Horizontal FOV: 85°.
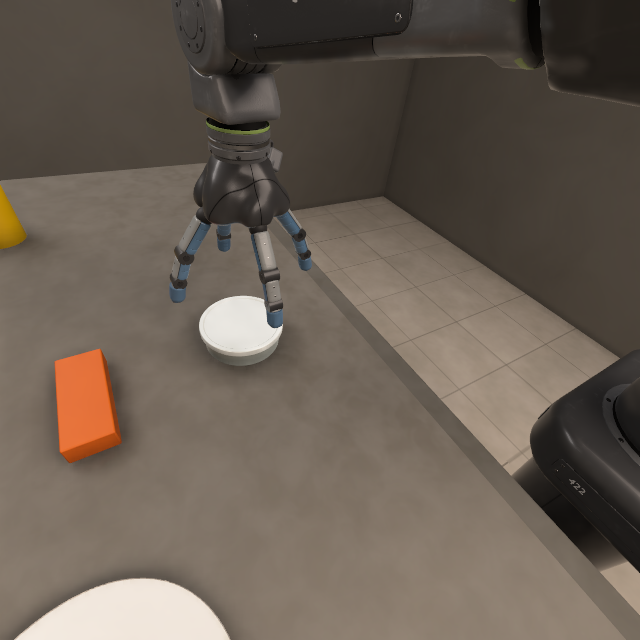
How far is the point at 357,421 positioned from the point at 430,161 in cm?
244.4

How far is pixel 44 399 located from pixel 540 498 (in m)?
0.690

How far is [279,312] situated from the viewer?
0.387 m

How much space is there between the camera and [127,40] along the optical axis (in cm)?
155.8

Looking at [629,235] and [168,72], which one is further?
[168,72]

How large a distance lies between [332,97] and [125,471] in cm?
241.1

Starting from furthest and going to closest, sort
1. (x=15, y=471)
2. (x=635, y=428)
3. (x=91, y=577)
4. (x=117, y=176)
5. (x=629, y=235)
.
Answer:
(x=629, y=235) → (x=117, y=176) → (x=635, y=428) → (x=15, y=471) → (x=91, y=577)

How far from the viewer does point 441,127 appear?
226.8cm

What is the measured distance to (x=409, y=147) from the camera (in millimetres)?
2544

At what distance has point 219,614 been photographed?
0.286 meters

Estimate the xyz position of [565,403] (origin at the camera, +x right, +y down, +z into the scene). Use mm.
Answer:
(304, 103, 431)

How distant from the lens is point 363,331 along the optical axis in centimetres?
54.9

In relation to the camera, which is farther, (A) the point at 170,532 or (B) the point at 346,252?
(B) the point at 346,252

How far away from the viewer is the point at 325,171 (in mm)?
2498

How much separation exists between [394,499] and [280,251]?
48.6 centimetres

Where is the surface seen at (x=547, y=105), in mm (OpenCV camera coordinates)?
(1124, -1060, 1721)

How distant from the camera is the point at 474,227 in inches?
89.10

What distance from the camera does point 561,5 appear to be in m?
0.116

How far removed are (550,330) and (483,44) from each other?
2083 millimetres

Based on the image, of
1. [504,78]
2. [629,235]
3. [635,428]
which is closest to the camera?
[635,428]

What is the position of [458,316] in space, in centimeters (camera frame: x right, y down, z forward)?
(74.2, -1.9, 186.7)

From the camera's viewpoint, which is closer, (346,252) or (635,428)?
(635,428)

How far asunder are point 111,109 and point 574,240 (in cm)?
239.1
